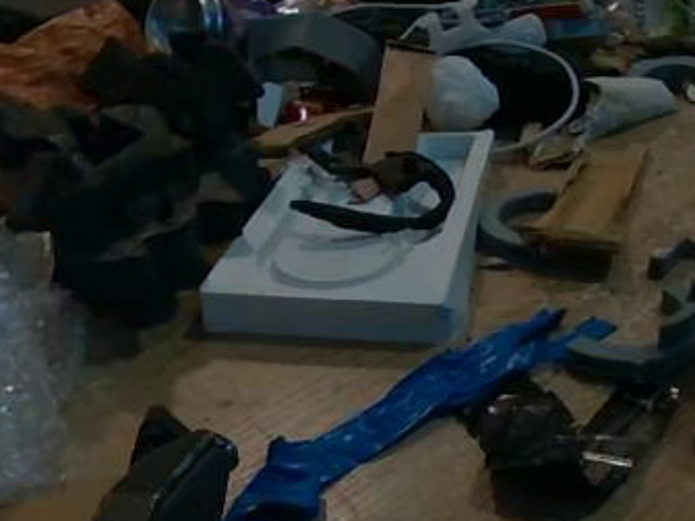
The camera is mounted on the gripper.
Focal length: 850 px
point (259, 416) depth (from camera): 31.2 centimeters
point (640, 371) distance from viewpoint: 29.7 centimeters
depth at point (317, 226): 40.5 centimeters
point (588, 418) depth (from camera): 28.5 centimeters
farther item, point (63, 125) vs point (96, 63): point (96, 63)
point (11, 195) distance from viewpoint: 37.5 centimeters
